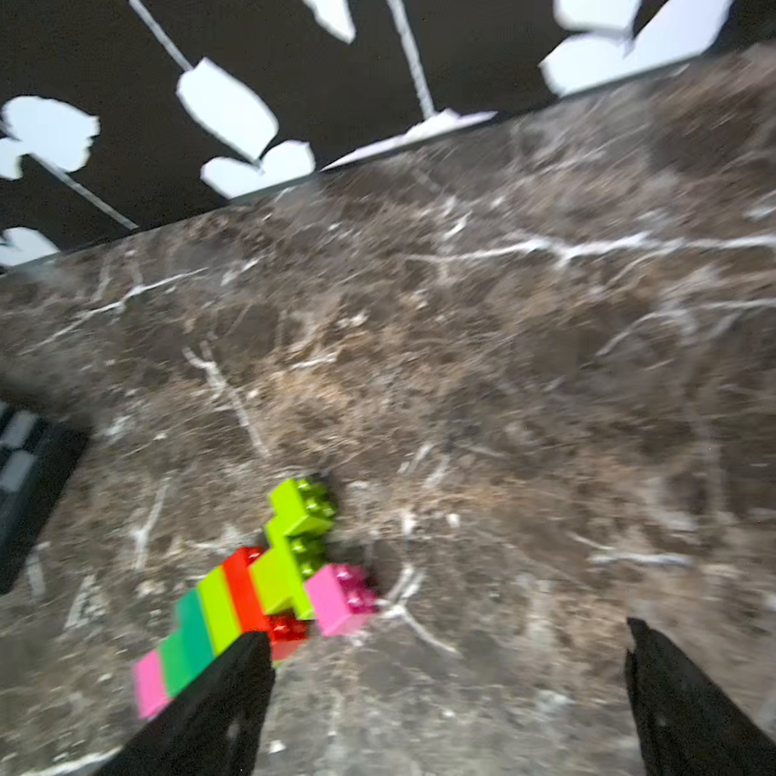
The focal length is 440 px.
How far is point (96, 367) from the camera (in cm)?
46.5
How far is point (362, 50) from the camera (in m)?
0.385
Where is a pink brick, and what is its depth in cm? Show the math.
Pixel: (337, 591)
Endpoints: (314, 608), (367, 587)
Size in the image = √((367 - 314)² + (608 - 587)²) = 57 px
Real size ≈ 3.2 cm
Depth = focal length × real size / size in the image = 440 × 3.2 / 57 = 24.7 cm
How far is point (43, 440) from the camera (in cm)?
40.2
